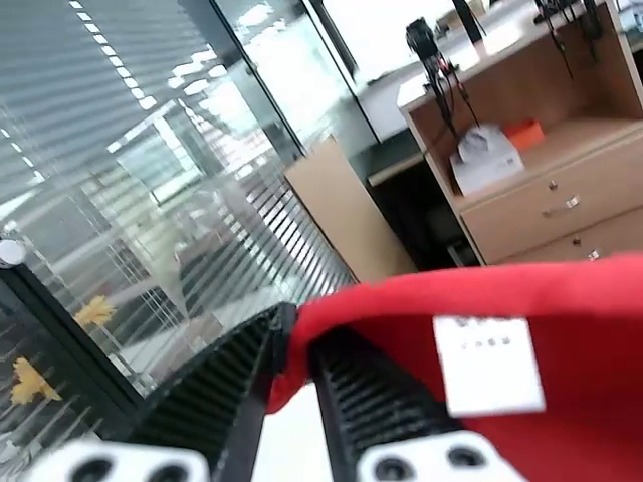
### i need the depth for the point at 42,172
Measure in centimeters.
80

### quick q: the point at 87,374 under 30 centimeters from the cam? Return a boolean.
false

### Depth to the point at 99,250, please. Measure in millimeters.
836

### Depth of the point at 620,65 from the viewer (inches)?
55

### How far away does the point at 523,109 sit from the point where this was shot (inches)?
66

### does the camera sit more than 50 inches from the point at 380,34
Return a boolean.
true

